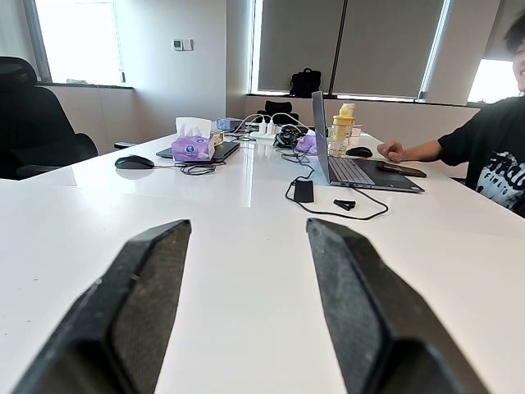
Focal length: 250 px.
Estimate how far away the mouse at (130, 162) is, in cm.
67.6
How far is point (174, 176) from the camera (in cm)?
67.4
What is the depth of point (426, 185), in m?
0.721
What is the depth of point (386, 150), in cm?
90.7
